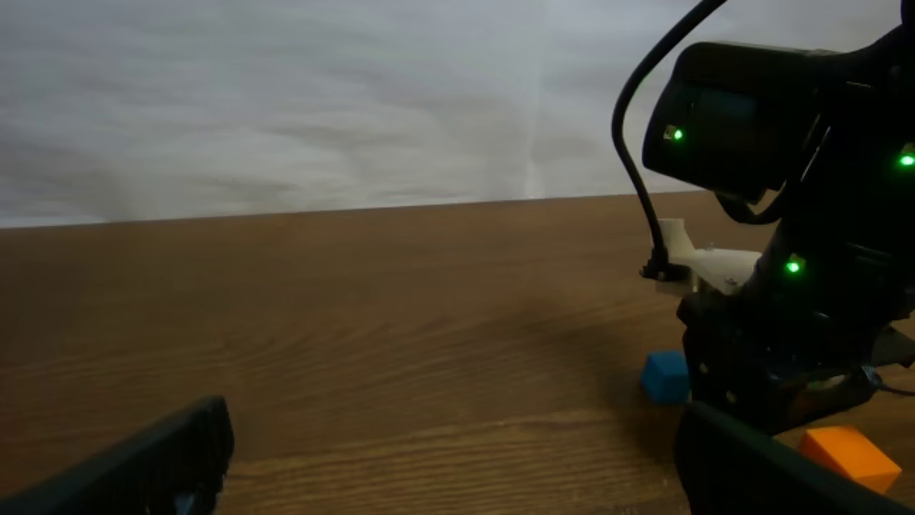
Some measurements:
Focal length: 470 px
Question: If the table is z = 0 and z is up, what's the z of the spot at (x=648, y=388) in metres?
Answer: 0.000 m

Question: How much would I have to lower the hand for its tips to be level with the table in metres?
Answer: 0.181 m

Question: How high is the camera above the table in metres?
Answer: 0.259 m

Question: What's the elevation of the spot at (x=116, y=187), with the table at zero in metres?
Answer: 0.047 m

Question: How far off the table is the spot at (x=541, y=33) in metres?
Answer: 0.223 m

